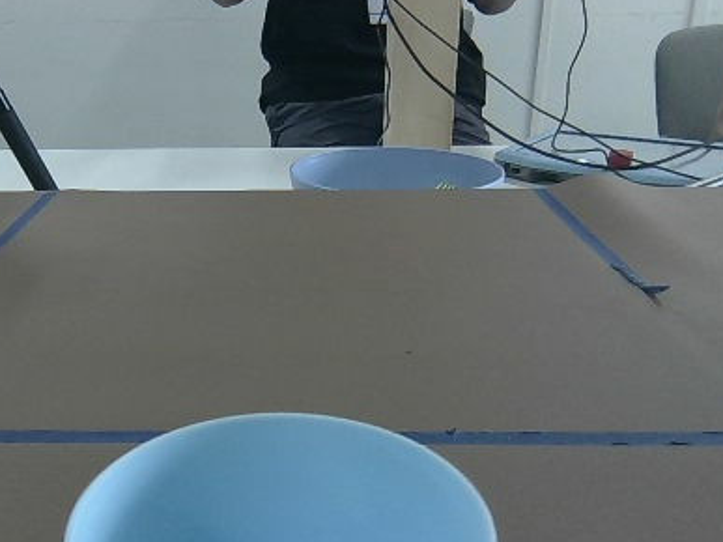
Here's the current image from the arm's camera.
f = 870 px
| sensor-to-surface at (184, 468) distance | 7.0 inches. |
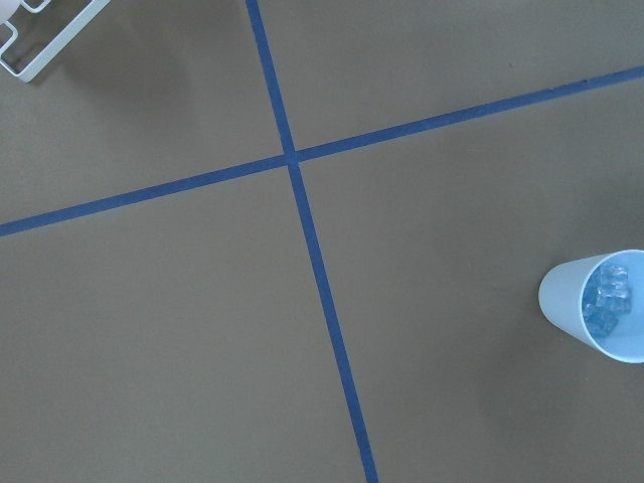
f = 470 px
| sensor-to-surface at (82, 430) distance | 15.5 inches. |
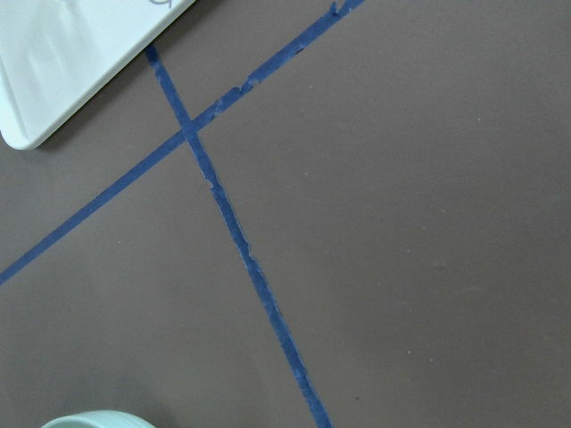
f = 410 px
| sensor-to-surface at (514, 246) distance | 8.6 inches. |
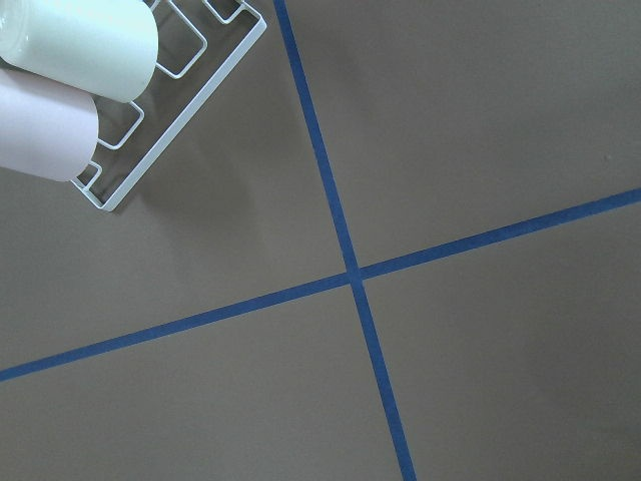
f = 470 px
| sensor-to-surface at (210, 316) distance | 15.7 inches. |
